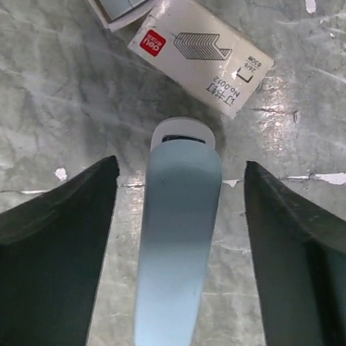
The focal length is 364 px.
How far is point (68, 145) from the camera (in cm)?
17.4
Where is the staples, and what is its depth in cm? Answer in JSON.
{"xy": [202, 49], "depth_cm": 15.0}
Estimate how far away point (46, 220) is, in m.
0.085
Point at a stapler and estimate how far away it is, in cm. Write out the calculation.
Location: (176, 244)
Endpoints: (141, 229), (212, 237)
Size in the image = √((212 - 141)² + (237 - 229)²) = 71 px
Real size ≈ 2.8 cm
Depth = focal length · real size / size in the image = 364 · 2.8 / 71 = 14.4 cm
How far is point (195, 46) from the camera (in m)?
0.149
